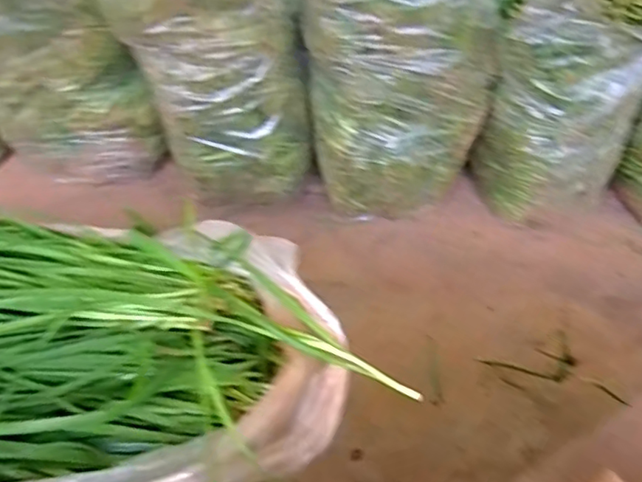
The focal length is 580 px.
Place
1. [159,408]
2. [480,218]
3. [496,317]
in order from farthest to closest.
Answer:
[480,218]
[496,317]
[159,408]

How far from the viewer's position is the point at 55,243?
63.1 centimetres

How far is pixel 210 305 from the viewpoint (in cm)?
52.9

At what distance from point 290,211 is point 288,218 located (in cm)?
2.0

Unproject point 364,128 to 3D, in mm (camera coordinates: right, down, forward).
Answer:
(86, -214, 1110)

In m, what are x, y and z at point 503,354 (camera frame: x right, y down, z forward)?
(0.320, 0.199, 0.984)

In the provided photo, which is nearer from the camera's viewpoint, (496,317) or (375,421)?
(375,421)

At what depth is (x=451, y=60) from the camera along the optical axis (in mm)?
1048

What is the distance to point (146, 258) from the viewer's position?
1.973 ft

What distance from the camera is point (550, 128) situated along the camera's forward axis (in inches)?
42.10

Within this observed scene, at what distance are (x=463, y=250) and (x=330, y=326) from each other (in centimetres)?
72.6

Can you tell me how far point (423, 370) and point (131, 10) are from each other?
767mm

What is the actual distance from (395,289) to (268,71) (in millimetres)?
470

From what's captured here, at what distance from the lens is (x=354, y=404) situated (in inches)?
35.78

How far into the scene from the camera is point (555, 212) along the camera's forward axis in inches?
46.72

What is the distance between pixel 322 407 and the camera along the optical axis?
0.493 meters

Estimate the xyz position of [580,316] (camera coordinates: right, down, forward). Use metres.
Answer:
(0.499, 0.145, 1.073)

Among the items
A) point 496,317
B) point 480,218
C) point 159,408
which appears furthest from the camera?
point 480,218

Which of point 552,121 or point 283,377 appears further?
point 552,121

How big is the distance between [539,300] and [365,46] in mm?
580

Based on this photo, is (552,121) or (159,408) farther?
(552,121)

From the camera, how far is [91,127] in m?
1.227

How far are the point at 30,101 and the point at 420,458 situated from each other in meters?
0.994
